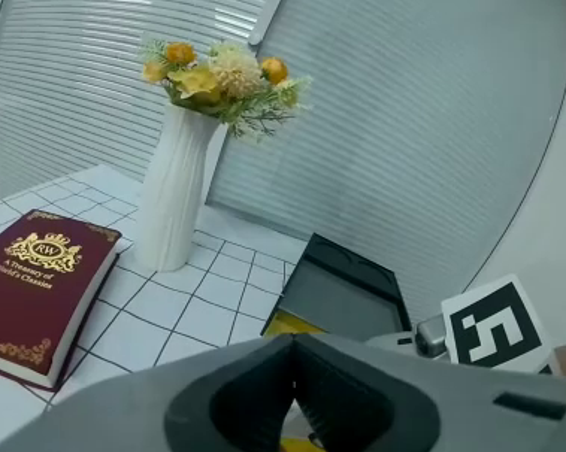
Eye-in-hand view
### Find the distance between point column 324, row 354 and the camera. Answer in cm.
8.2

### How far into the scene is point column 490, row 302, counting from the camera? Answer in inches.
4.5

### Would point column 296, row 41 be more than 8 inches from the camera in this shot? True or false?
True.

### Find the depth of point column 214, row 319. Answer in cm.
28.7

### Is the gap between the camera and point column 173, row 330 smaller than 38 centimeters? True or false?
True.

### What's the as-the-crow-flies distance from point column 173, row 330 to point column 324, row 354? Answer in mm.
236

